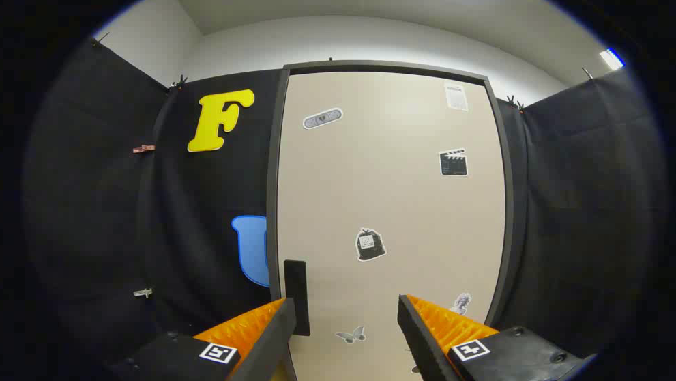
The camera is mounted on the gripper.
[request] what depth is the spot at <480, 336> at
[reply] 6.8 centimeters.
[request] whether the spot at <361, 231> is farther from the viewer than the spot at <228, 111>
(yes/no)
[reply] No.
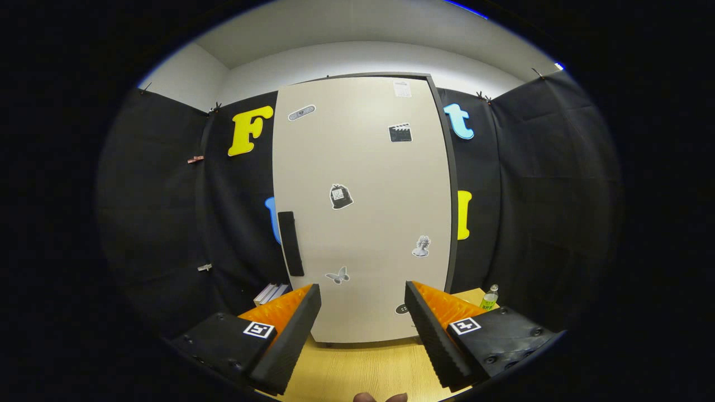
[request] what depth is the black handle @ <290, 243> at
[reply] 34.9 centimeters.
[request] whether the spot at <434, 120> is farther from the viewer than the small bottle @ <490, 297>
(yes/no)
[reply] No.
